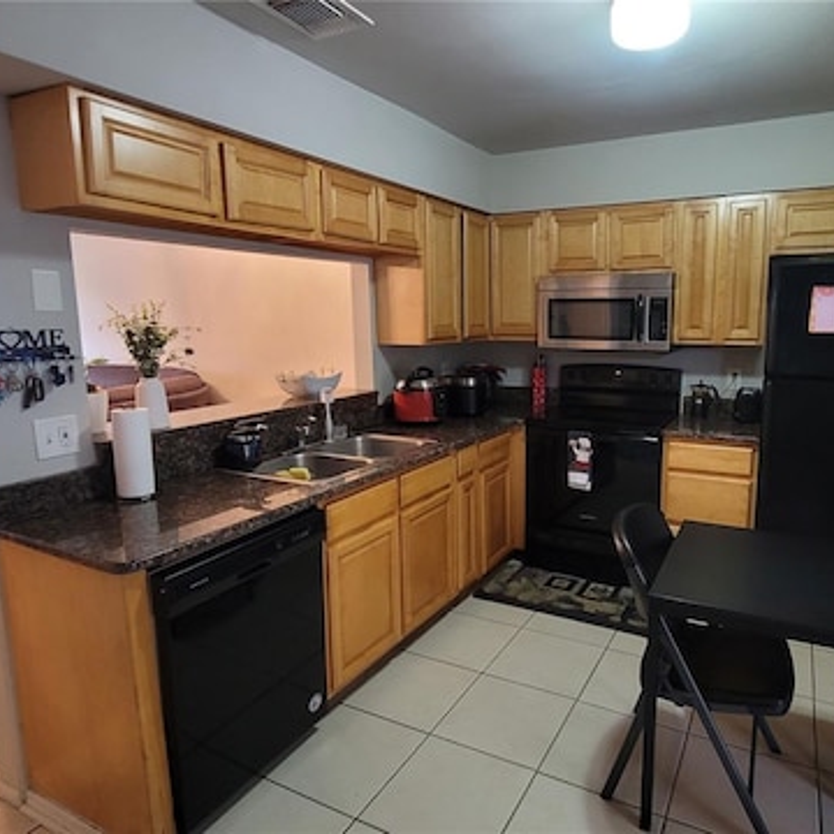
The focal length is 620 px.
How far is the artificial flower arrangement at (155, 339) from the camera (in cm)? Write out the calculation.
Edges: (110, 307), (159, 375)
Physical span ≈ 29.7 cm
Span in the image = √((159 − 110)² + (375 − 307)²) = 84 px
Distance from the camera = focal length × physical span / span in the image = 620 × 29.7 / 84 = 219.2 cm
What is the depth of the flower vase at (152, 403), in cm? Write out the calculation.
Edges: (146, 377), (154, 431)
Physical span ≈ 20.1 cm
Span in the image = √((154 − 146)² + (431 − 377)²) = 55 px
Distance from the camera = focal length × physical span / span in the image = 620 × 20.1 / 55 = 226.6 cm
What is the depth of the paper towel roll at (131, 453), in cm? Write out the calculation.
Edges: (129, 408), (136, 500)
Physical span ≈ 30.1 cm
Span in the image = √((136 − 129)² + (500 − 408)²) = 92 px
Distance from the camera = focal length × physical span / span in the image = 620 × 30.1 / 92 = 202.8 cm
